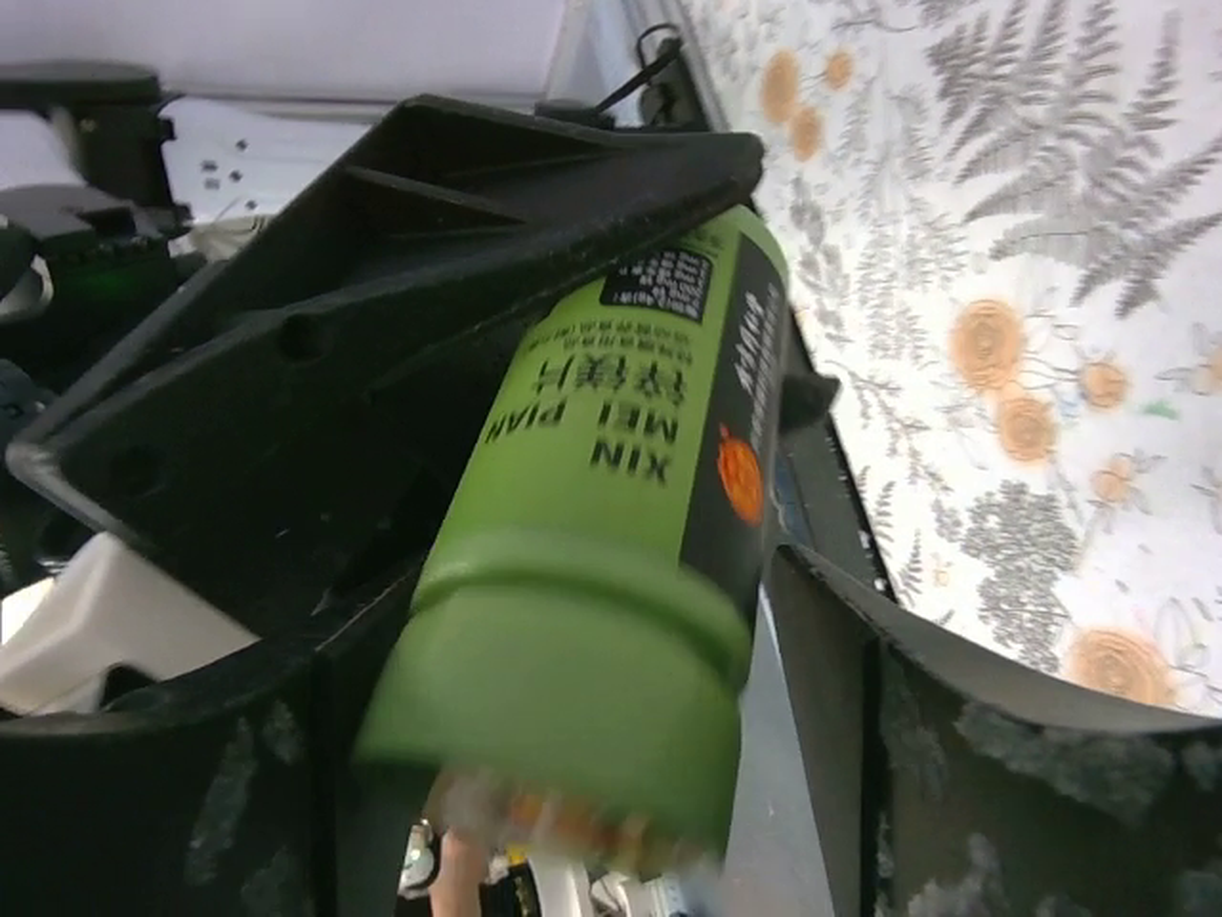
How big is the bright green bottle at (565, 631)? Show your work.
True span: about 8.6 cm
Edge pixels: (535, 844), (617, 269)
Span in pixels = sqrt((617 - 535)^2 + (844 - 269)^2) = 581 px
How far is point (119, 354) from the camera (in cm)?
12.3
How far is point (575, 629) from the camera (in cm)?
8.5
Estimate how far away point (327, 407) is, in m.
0.13
